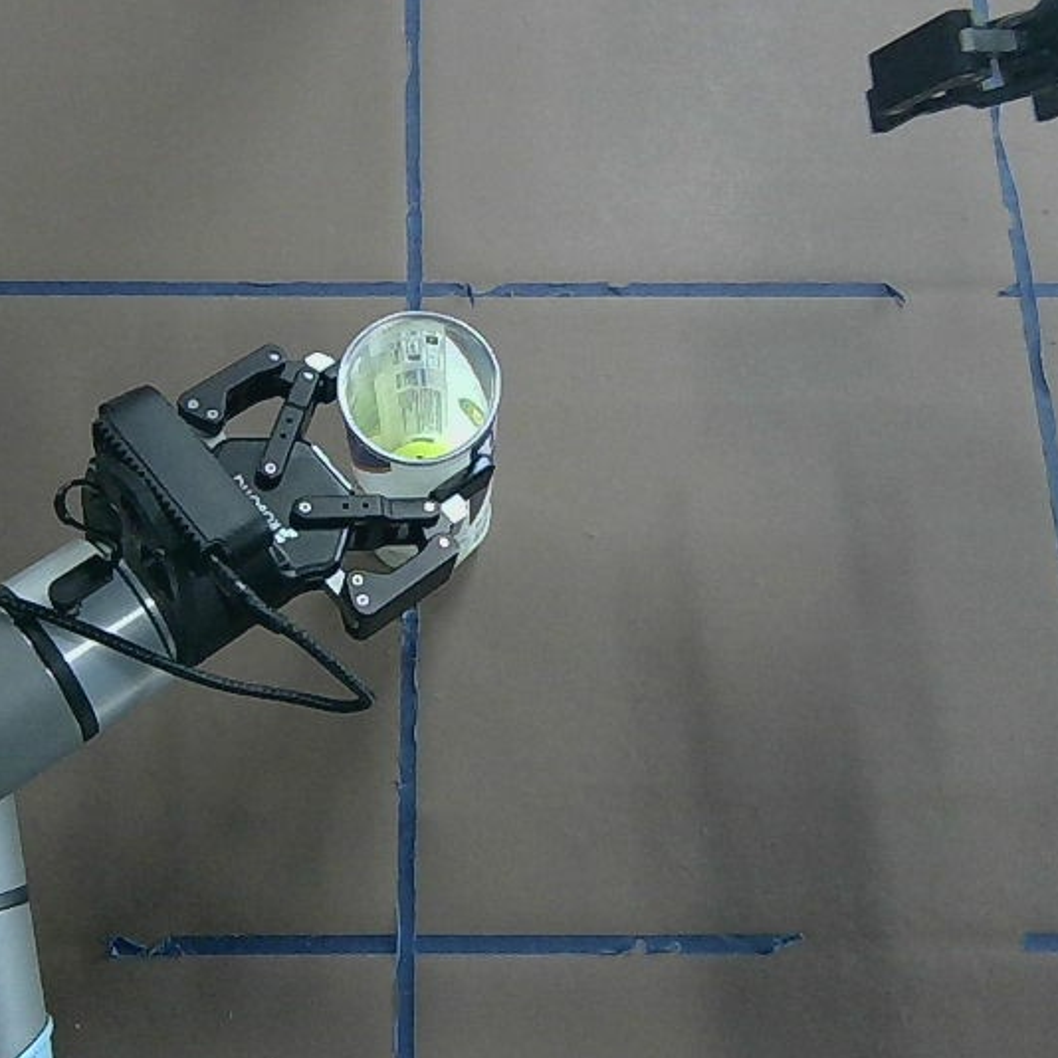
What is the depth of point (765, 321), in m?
0.893
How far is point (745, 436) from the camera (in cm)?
86.3
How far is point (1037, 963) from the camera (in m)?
0.756
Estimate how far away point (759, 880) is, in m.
0.768
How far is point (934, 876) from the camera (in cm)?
76.9
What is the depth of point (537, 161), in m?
0.935
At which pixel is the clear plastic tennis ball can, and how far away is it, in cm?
(419, 379), 71.4 cm
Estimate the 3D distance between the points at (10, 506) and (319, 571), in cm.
31.0
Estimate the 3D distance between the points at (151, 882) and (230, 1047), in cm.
9.6
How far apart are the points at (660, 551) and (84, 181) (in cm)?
45.2
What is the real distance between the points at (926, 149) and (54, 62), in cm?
59.9
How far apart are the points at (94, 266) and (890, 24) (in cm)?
57.5
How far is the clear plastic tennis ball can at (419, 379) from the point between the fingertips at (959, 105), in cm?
30.2
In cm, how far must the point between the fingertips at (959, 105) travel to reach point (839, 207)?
23.6
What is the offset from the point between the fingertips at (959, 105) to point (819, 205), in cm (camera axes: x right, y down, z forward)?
-0.6, 0.7, 23.6
